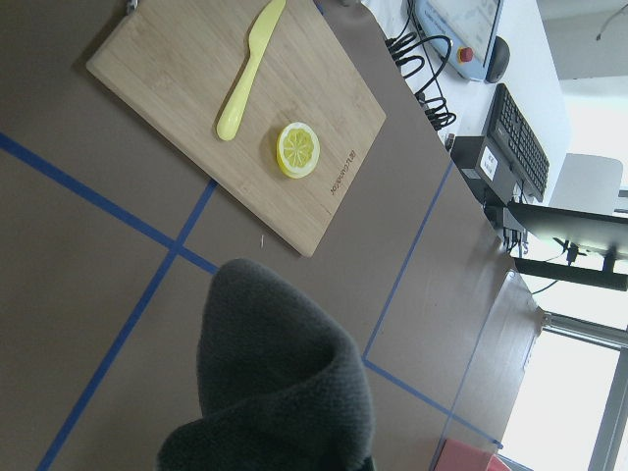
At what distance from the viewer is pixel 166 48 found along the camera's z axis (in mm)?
414

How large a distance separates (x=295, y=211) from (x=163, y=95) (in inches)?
8.15

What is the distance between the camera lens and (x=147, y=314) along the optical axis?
0.455 meters

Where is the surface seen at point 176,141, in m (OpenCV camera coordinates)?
(-0.133, -0.093, 0.439)

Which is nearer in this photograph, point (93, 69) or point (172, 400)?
point (93, 69)

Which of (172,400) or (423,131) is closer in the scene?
(172,400)

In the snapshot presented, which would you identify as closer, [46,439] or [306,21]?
[46,439]

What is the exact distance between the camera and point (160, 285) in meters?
0.460

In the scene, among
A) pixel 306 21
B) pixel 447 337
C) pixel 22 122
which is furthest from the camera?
pixel 447 337

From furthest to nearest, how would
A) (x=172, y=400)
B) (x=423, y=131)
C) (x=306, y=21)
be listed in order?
(x=423, y=131) → (x=306, y=21) → (x=172, y=400)

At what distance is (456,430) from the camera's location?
1039mm

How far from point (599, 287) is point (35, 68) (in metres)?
1.143

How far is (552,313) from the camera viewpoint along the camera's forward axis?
140.1 cm

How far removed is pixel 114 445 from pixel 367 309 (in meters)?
0.401

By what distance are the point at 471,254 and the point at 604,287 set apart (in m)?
0.355

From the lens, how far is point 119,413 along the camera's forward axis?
450mm

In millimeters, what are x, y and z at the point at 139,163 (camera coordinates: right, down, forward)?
(-163, -70, 426)

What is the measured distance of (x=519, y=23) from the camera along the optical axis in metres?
1.185

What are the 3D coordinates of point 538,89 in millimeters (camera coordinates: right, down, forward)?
(658, -437, 1340)

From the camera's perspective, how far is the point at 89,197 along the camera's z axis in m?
0.400

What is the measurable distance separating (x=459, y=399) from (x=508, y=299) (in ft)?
0.946

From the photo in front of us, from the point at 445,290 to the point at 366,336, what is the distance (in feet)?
0.809

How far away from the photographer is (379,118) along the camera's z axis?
0.647 meters
